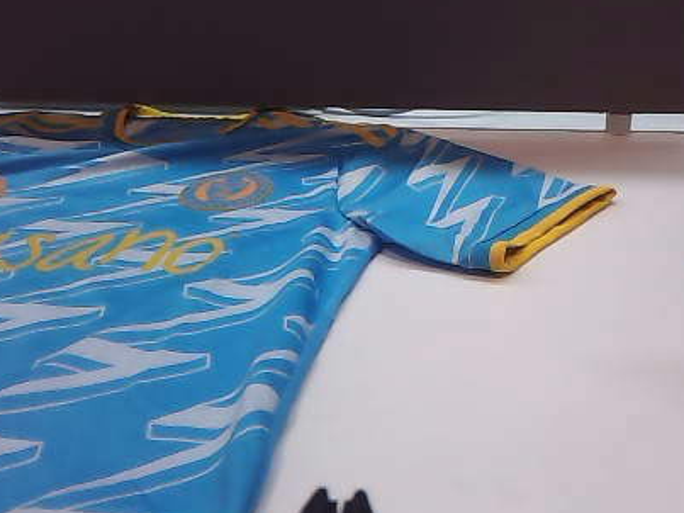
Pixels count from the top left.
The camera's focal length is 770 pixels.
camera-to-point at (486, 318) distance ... 0.45 m
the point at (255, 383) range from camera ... 0.39 m
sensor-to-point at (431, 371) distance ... 0.41 m
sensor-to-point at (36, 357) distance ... 0.44 m
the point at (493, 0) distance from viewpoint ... 0.66 m
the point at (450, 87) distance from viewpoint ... 0.71 m
